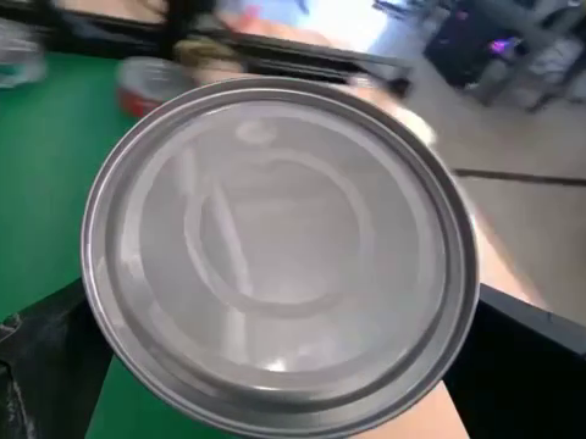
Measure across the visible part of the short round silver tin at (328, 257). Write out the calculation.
True span ≈ 8.1 cm
Edge pixels: (82, 257), (474, 257)
Apparent span = 474 - 82 = 392 px
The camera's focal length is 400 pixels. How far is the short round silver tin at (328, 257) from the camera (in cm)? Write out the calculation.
Distance from the camera = focal length * true span / apparent span = 400 * 8.1 / 392 = 8.3 cm
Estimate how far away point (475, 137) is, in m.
2.64
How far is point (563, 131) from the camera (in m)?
3.16
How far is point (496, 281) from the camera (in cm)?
49.1
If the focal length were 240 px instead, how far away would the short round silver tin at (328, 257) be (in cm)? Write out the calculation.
Distance from the camera = focal length * true span / apparent span = 240 * 8.1 / 392 = 5.0 cm
